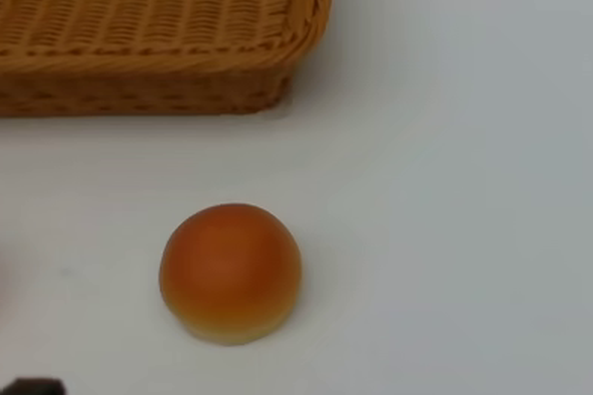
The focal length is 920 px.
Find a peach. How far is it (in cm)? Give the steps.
Location: (228, 273)
Opposite edges: (160, 265), (301, 281)
Apparent size = √((301 - 160)² + (281 - 265)²) = 142 px
Real size ≈ 6.5 cm
Distance = focal length · real size / apparent size = 920 · 6.5 / 142 = 42.1 cm
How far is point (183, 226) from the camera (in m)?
0.435
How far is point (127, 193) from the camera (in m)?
0.507
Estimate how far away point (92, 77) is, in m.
0.507
